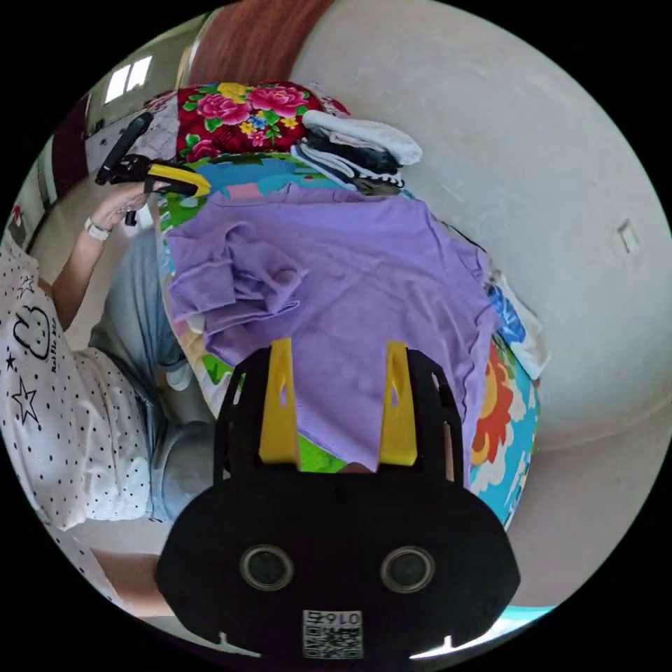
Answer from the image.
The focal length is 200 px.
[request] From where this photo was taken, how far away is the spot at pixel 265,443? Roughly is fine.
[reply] Around 6 centimetres
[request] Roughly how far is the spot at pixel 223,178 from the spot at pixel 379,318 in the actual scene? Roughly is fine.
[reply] Around 65 centimetres
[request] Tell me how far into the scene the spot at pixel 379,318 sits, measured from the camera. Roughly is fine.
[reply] Around 36 centimetres
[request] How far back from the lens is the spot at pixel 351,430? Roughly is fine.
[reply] Around 26 centimetres
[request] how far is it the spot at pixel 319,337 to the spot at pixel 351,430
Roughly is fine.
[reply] Around 15 centimetres
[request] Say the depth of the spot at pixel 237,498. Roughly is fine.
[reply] Around 4 centimetres
